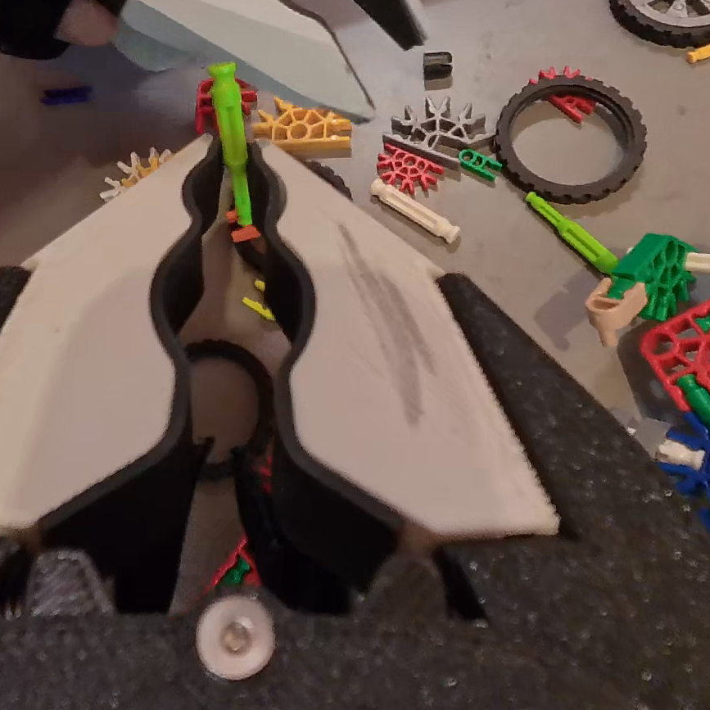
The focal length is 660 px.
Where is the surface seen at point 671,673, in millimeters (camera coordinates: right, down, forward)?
(24, 24, 65)

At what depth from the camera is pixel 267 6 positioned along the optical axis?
13.0 centimetres

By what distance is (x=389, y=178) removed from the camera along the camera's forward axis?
0.23 metres

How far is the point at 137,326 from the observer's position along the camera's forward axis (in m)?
0.08

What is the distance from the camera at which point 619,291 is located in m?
0.18

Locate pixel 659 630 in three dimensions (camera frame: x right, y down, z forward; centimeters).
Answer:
(2.5, 2.2, 6.7)

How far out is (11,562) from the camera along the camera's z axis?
0.06 metres

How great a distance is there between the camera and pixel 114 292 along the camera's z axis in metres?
0.09

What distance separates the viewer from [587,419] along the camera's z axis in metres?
0.08

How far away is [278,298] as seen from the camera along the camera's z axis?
11.3 cm

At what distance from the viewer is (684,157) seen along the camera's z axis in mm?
224

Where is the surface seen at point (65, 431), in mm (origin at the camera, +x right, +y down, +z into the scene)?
(-32, 8, 71)
